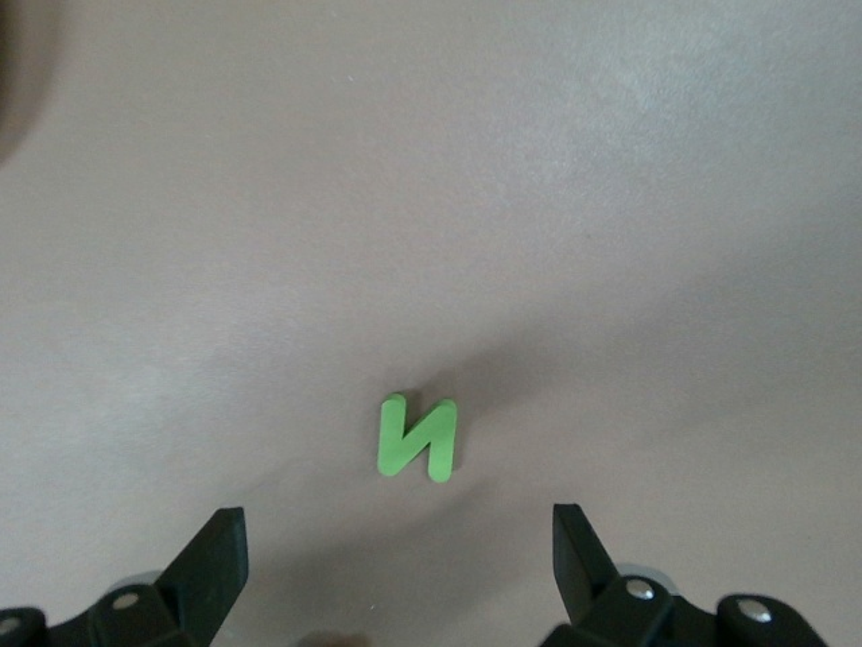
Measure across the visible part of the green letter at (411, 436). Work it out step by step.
Actual size ≈ 2.9 cm
Edge pixels: (380, 434), (453, 440)
Size in pixels = √((453 − 380)² + (440 − 434)²) = 73 px
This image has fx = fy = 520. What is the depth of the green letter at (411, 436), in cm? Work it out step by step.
Depth = focal length × actual size / size in pixels = 520 × 2.9 / 73 = 20.7 cm
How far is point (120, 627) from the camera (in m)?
0.095
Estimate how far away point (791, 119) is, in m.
0.185
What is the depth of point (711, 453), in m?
0.204
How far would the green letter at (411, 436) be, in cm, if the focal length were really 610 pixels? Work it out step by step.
Depth = focal length × actual size / size in pixels = 610 × 2.9 / 73 = 24.2 cm
